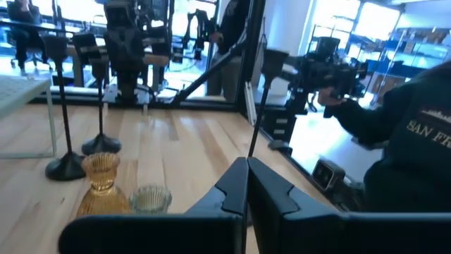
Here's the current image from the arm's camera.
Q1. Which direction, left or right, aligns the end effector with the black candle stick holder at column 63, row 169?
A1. left

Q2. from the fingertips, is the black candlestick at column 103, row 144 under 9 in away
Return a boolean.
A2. false

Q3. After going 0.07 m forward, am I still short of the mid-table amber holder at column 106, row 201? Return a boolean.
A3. true

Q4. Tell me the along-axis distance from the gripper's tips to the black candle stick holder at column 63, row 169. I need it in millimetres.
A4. 225 mm

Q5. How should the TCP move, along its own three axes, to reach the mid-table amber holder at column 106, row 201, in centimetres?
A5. left by 16.0 cm; down by 12.3 cm; forward by 13.5 cm

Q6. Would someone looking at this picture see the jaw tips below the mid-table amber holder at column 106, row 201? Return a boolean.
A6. false

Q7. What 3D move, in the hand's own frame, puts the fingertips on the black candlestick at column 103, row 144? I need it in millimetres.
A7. left by 257 mm; down by 127 mm; forward by 317 mm

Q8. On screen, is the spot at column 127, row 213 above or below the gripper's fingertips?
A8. below

